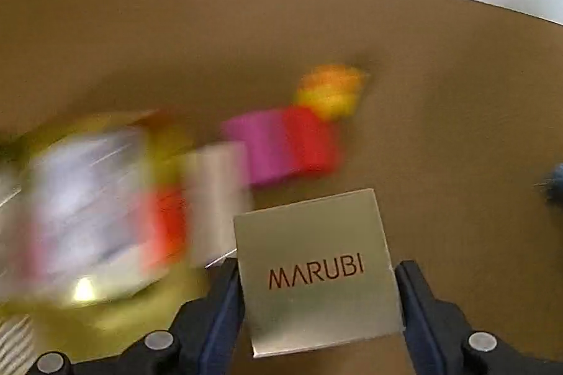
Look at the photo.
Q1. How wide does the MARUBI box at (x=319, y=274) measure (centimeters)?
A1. About 4.4 centimeters

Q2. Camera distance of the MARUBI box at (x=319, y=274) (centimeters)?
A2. About 10.5 centimeters

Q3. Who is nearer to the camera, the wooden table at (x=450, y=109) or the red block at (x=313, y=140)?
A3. The red block

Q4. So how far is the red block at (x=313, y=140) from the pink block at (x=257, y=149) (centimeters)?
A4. About 4.3 centimeters

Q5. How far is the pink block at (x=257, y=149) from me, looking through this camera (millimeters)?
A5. About 277 millimeters

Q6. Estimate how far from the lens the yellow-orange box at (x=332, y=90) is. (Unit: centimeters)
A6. About 30.7 centimeters

